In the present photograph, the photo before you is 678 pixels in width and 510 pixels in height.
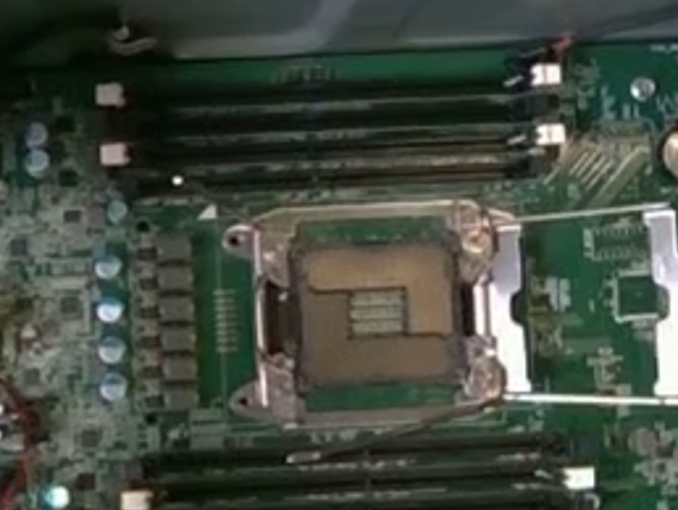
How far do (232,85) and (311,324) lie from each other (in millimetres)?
87

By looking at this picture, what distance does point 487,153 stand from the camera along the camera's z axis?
14.64 inches

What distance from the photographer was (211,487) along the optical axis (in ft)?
1.144

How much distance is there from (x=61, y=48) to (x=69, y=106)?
1.16 inches

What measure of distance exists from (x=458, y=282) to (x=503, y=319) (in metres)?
0.019

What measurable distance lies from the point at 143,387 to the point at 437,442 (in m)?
0.103

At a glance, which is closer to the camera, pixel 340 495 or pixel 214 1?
pixel 214 1

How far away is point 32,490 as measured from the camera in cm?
34.3

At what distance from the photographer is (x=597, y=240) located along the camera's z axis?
0.378 metres

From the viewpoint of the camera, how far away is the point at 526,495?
0.366 meters

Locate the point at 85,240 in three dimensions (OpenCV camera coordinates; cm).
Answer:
(-8.8, -0.5, 35.0)

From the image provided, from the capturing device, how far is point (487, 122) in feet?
1.223

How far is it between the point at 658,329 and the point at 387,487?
0.356 ft

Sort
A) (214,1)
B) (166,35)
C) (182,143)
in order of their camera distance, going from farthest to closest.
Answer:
(182,143) → (166,35) → (214,1)

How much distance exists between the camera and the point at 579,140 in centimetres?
37.9

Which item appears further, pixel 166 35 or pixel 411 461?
pixel 411 461

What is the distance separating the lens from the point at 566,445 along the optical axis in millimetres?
371

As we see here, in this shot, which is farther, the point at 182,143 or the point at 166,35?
the point at 182,143

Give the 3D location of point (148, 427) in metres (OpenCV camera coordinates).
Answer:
(-0.066, 0.059, 0.350)

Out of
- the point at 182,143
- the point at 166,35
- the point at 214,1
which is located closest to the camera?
the point at 214,1

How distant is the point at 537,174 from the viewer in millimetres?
372

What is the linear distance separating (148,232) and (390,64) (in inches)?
4.04

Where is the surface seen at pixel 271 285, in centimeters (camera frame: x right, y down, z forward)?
(-2.4, 1.0, 35.8)
